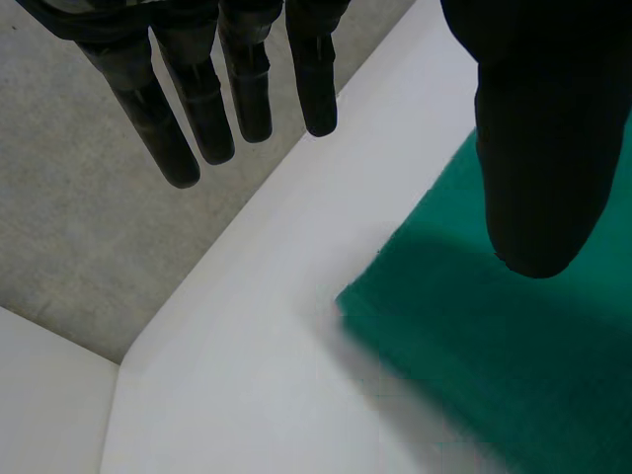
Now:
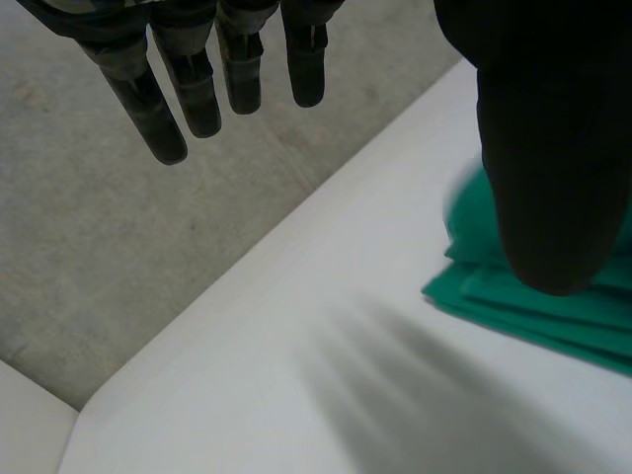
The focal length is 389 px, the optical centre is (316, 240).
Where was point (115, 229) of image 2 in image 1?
[121, 163]
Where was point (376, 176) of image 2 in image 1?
[410, 55]
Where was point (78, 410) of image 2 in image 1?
[118, 363]
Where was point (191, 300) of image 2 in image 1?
[216, 235]
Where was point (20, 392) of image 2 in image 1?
[53, 349]
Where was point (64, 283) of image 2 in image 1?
[77, 231]
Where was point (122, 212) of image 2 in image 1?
[126, 143]
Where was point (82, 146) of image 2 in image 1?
[66, 68]
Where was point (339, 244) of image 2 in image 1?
[382, 129]
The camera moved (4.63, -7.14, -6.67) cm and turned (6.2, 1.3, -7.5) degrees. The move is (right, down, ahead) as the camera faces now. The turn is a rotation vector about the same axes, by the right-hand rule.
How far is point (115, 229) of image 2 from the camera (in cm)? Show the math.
In image 1: (121, 163)
Lens distortion: small
Without the rotation = (121, 163) rotated by (-6.2, -1.3, 7.5) degrees = (123, 180)
Disparity in y = 180 - 229 = -49 px
Pixels from centre = 180 - 240 = -60 px
Depth = (focal length * move down - pixels from centre * move ahead) / disparity = (389 * (-7.14) - (-60) * (-6.67)) / (-49) = (-2777.46 - 400.2) / (-49) = -3177.66 / (-49) = 64.9 cm
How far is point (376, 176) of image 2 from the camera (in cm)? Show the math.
In image 1: (410, 55)
Lens distortion: small
Without the rotation = (410, 55) rotated by (-6.2, -1.3, 7.5) degrees = (417, 117)
Disparity in y = 117 - 176 = -59 px
Pixels from centre = 117 - 240 = -123 px
Depth = (focal length * move down - pixels from centre * move ahead) / disparity = (389 * (-7.14) - (-123) * (-6.67)) / (-59) = (-2777.46 - 820.41) / (-59) = -3597.87 / (-59) = 61.0 cm
